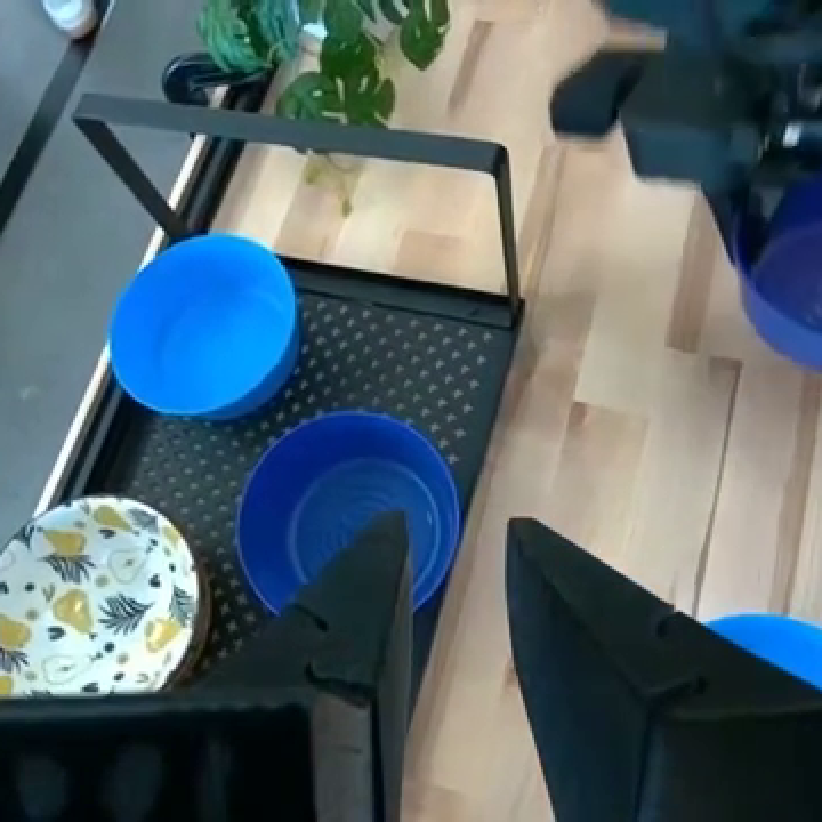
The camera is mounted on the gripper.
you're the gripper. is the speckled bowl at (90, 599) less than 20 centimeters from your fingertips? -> no
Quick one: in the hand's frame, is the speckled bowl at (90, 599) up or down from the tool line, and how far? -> 18.4 centimeters down
